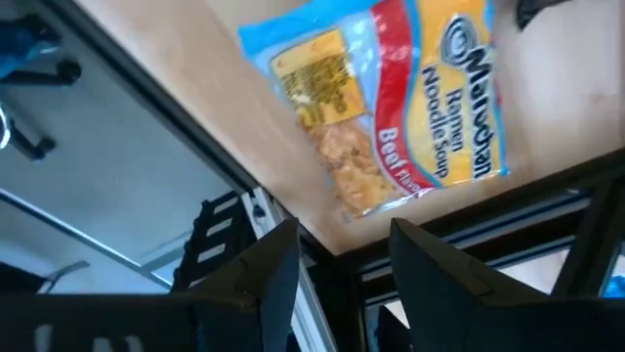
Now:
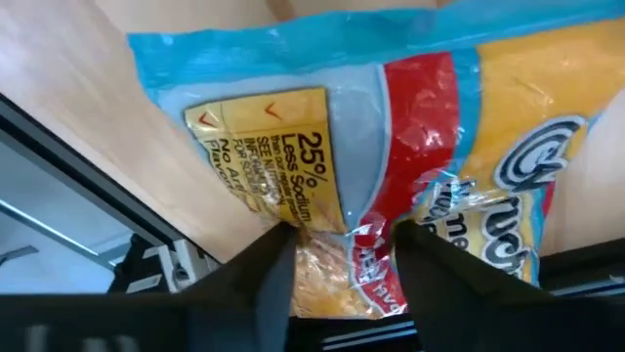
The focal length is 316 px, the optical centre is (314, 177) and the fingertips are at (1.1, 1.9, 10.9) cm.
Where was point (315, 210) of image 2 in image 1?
[348, 99]
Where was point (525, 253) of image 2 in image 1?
[492, 135]
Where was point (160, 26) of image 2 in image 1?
[249, 19]
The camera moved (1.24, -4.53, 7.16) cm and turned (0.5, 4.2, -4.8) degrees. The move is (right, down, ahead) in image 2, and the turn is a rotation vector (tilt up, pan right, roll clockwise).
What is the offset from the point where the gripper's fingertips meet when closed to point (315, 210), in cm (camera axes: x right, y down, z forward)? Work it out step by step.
In image 1: (348, 99)
Lens distortion: small
Without the rotation = (348, 99) rotated by (-0.5, -4.2, 4.8) degrees = (331, 104)
Shift in y = 104 − 210 = -106 px
Pixels from centre = 104 − 177 = -73 px
Depth = (focal length × move down − pixels from centre × move ahead) ÷ shift = (316 × (-4.53) − (-73) × 7.16) ÷ (-106) = (-1431.48 − (-522.68)) ÷ (-106) = -908.8 ÷ (-106) = 8.6 cm
Right of the camera = (x − centre x) × depth ÷ focal length = (315 − 314) × 8.6 ÷ 316 = 0.0 cm
Down from the camera = (y − centre y) × depth ÷ focal length = (210 − 177) × 8.6 ÷ 316 = 0.9 cm
Offset = (right, down, depth) − fingertips = (0.0, 0.9, 8.6) − (1.1, 1.9, 10.9) = (-1.1, -1.0, -2.3) cm
Between the fingers? maybe
